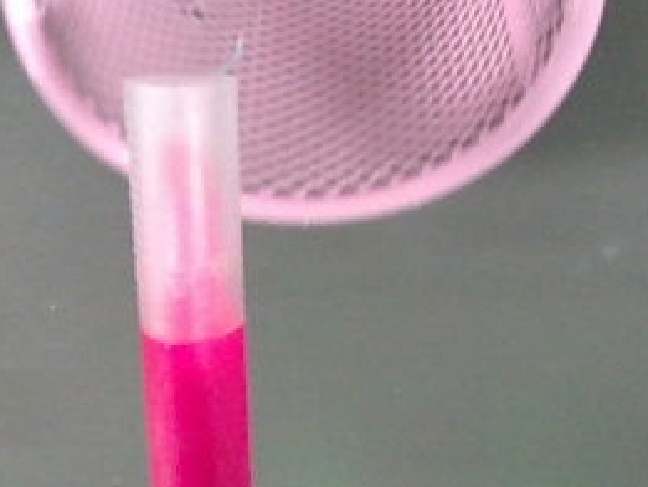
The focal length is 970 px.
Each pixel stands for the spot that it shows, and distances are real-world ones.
Query: Tell me the distance between the spot at (189, 267) and the spot at (6, 58).
Result: 172 mm
Query: What is the distance between the camera and the spot at (343, 242)?
Result: 328 mm
Query: Is the spot at (6, 58) set back farther from the camera than the spot at (199, 478)? Yes or no?
Result: Yes
Query: How far away does the spot at (48, 396) sit from the point where this was shot?
Result: 399 mm
Query: farther from camera: the spot at (396, 227) or the spot at (189, 267)?
Result: The spot at (396, 227)
Query: Tell me the distance between the camera and the spot at (207, 393).
Result: 132 mm
Query: How far from the spot at (199, 478) is the spot at (48, 396)?
Result: 283 mm
